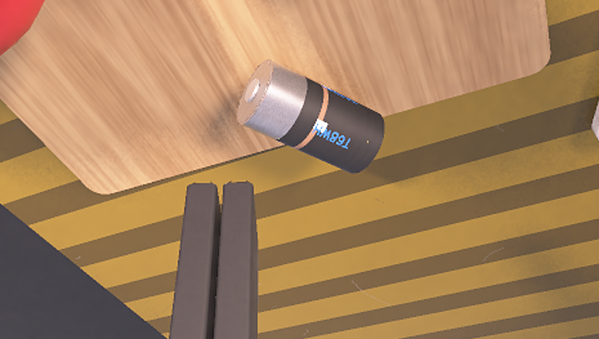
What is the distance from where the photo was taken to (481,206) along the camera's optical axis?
11.04 inches

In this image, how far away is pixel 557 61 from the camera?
21.6 cm

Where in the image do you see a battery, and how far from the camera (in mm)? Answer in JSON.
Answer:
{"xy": [311, 117], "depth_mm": 202}

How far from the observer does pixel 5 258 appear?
65.57 inches

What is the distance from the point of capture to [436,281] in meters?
0.33

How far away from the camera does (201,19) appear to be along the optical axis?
198 mm

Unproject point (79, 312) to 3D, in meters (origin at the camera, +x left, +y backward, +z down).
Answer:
(0.728, -1.903, 0.470)

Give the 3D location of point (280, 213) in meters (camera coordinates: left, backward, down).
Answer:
(0.010, -0.282, 0.021)

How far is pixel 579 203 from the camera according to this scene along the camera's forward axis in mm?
279

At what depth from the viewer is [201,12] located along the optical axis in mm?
196

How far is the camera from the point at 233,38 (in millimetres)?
204
